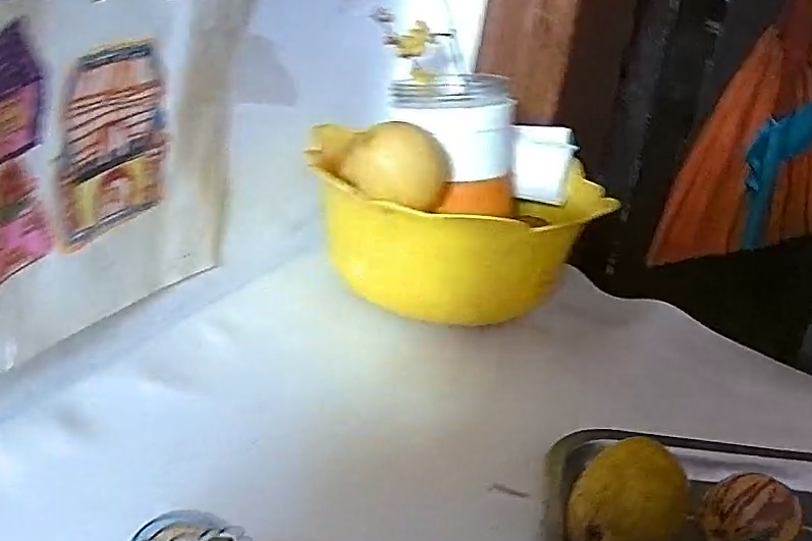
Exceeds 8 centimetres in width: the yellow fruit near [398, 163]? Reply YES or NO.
NO.
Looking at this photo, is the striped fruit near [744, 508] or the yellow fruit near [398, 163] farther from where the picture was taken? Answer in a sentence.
Of the striped fruit near [744, 508] and the yellow fruit near [398, 163], the camera is farther from the yellow fruit.
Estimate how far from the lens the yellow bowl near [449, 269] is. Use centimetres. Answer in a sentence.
From the lens, the yellow bowl near [449, 269] is about 46.4 centimetres away.
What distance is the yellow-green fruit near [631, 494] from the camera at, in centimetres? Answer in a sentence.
The yellow-green fruit near [631, 494] appears at a camera distance of 32.4 centimetres.
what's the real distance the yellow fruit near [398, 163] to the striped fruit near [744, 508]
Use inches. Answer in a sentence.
Between the yellow fruit near [398, 163] and the striped fruit near [744, 508], the distance is 10.4 inches.
